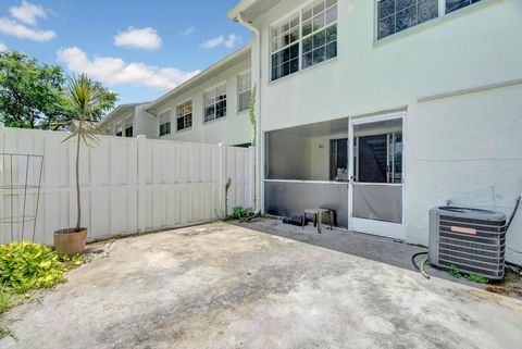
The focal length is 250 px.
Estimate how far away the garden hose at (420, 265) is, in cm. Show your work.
Opposite edges: (423, 251), (426, 278)
Real size ~ 40.2 cm
Size in the image = sqrt((426 - 423)**2 + (278 - 251)**2) = 27 px
Distance = focal length * real size / size in the image = 250 * 40.2 / 27 = 372.2 cm
